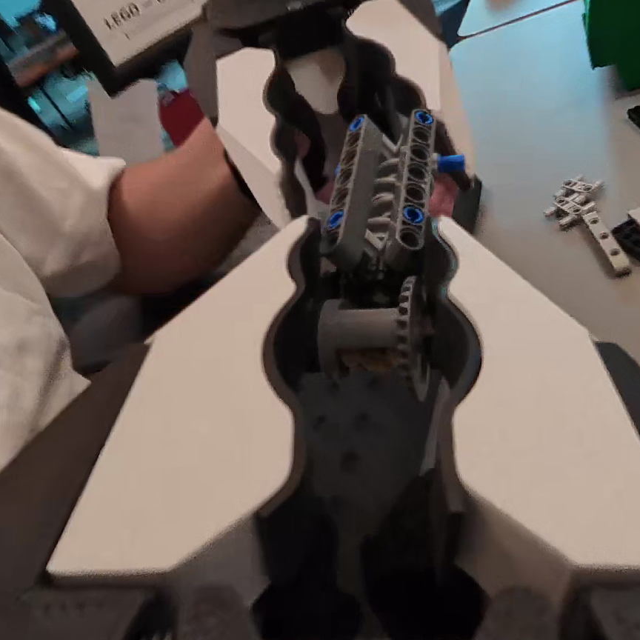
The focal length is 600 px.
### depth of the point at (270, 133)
20.6 centimeters

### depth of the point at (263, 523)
7.1 centimeters

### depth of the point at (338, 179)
15.5 centimeters

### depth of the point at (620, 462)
7.2 centimeters

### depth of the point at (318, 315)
14.6 centimeters

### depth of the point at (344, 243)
14.1 centimeters

